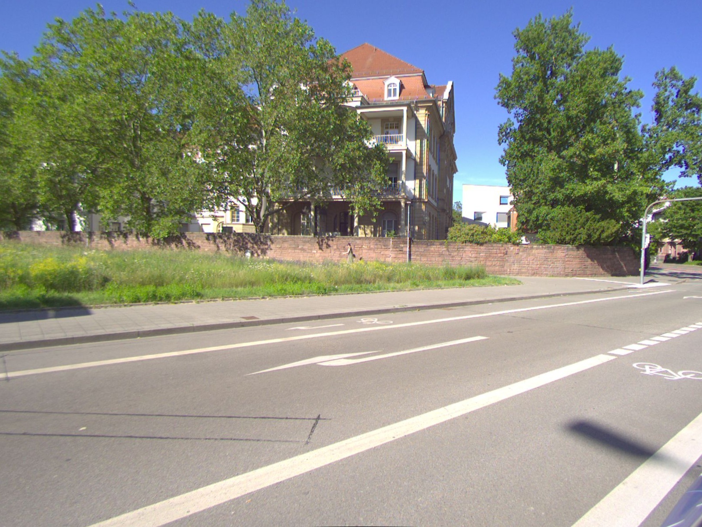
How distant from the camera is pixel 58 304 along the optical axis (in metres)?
9.88

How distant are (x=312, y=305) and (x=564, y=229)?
26574 mm

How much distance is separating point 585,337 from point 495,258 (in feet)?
73.9

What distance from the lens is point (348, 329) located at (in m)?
9.05

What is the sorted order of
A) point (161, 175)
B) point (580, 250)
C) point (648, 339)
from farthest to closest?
point (580, 250), point (161, 175), point (648, 339)

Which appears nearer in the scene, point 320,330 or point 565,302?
point 320,330

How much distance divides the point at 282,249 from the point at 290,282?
17.8 m

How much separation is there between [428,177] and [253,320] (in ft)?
115

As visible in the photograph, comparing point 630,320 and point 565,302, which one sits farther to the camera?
point 565,302

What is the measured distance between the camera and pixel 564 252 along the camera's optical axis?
102 feet

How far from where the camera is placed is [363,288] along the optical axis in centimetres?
1548

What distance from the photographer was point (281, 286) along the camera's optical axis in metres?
13.6

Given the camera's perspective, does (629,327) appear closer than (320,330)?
No

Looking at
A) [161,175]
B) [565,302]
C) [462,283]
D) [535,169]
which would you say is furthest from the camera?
[535,169]

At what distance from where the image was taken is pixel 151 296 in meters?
11.1

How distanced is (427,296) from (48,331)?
1045 centimetres

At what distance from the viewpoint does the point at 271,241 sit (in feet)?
106

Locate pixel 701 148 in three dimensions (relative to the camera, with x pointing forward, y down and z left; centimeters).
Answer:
(2886, -754, -2396)

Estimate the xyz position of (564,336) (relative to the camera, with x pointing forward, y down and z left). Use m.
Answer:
(8.36, 1.37, -4.16)

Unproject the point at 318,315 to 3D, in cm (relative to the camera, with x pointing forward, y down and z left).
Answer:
(1062, 120, 78)

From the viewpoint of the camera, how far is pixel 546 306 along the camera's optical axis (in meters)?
13.8

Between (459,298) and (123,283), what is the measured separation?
10.1 metres

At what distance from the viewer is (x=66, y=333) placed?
7.71 metres
